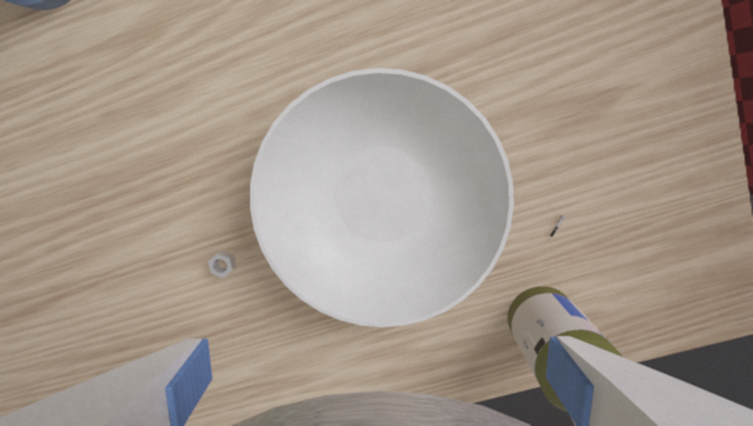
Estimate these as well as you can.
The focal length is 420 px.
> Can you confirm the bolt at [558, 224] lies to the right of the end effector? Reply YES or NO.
YES.
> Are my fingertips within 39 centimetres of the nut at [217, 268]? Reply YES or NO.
YES.
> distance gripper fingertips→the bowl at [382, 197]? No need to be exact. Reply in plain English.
approx 23 centimetres
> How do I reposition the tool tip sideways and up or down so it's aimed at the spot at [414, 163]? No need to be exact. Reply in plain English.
Jog 3 centimetres to the right and 3 centimetres up.
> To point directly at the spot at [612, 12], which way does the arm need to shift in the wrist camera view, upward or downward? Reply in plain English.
Up.
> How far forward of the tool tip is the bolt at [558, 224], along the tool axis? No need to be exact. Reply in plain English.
Looks like 22 centimetres.
